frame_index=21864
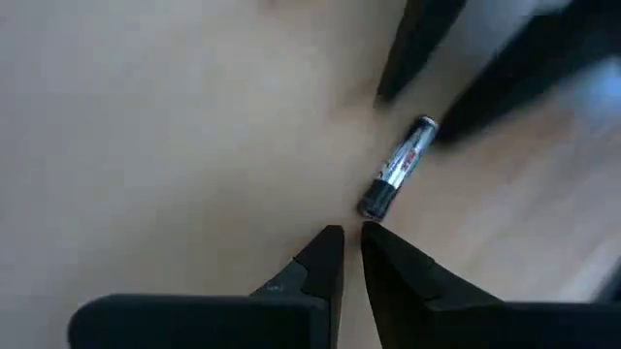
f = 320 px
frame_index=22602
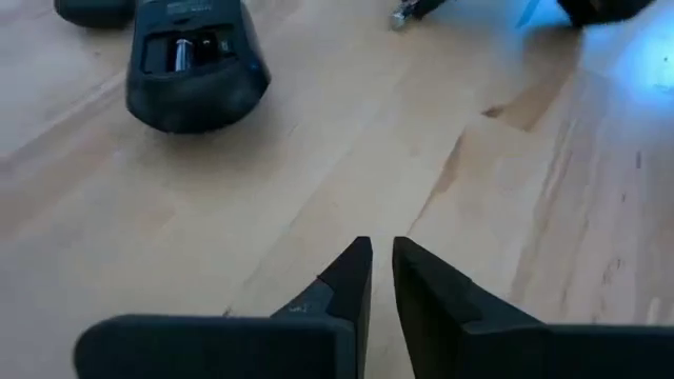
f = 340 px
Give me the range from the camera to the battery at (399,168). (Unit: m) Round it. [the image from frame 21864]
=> 0.10 metres.
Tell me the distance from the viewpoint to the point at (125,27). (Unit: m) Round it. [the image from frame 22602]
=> 0.20 metres.
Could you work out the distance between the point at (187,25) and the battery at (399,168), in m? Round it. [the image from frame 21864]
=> 0.08 metres.
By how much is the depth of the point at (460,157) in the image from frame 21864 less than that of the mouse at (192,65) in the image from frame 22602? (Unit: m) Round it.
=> 0.04 metres.
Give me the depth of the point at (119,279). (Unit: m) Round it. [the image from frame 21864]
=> 0.07 metres.
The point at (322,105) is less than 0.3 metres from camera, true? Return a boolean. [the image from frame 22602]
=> True
